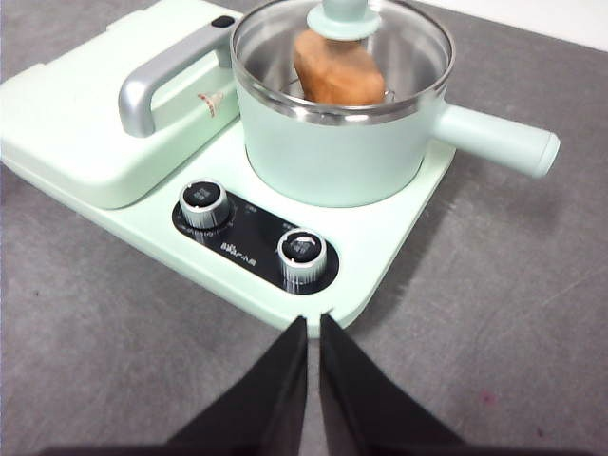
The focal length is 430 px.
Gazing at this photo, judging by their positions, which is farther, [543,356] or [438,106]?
[543,356]

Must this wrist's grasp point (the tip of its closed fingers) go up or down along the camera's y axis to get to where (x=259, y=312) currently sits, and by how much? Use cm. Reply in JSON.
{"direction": "down", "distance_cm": 2.7}

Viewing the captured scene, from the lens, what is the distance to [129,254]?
0.368m

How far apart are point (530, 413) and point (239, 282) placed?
0.217m

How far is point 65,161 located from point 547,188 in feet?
1.410

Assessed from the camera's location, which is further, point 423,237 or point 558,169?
point 558,169

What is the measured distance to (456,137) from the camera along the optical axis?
0.305m

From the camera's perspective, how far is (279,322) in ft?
0.914

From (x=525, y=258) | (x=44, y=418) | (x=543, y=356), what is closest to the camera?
(x=44, y=418)

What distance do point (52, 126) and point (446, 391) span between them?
0.357 metres

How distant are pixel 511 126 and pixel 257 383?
0.273 meters

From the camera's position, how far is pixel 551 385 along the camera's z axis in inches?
12.03

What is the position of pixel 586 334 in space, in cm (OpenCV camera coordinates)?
(21.1, 8.3, 33.0)

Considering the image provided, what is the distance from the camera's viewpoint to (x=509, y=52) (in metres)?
0.586

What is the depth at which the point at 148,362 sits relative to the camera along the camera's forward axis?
31.0 cm

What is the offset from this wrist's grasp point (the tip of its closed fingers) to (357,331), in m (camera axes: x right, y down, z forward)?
(0.034, 0.051, 0.206)

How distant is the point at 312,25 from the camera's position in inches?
11.46

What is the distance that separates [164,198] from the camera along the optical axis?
0.332 metres

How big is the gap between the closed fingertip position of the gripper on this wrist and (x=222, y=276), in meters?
0.179

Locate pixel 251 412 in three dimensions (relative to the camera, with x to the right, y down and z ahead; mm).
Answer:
(-10, 32, 74)

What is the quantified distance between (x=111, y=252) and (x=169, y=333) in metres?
0.098

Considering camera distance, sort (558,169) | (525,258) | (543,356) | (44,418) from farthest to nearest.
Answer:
(558,169)
(525,258)
(543,356)
(44,418)

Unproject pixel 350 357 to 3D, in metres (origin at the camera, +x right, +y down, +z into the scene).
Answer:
(0.008, 0.029, 0.094)

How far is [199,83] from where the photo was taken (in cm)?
36.2

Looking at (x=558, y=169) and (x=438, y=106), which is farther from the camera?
(x=558, y=169)

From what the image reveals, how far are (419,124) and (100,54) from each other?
0.309 metres

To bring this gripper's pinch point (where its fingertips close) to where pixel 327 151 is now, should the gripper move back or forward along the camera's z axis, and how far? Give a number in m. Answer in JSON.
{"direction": "forward", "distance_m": 0.163}
